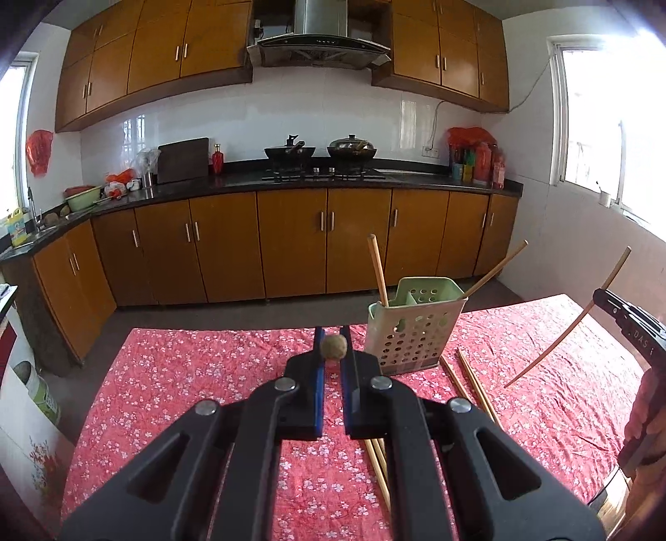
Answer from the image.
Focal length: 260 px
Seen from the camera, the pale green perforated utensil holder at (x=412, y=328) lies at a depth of 32.0cm.
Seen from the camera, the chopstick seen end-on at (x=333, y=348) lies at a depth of 9.1cm.
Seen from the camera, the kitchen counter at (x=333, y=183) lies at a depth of 127.8cm.
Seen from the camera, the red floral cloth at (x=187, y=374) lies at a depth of 33.6cm.
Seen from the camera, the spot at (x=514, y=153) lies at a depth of 148.5cm.
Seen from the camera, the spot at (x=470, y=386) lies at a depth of 33.3cm.
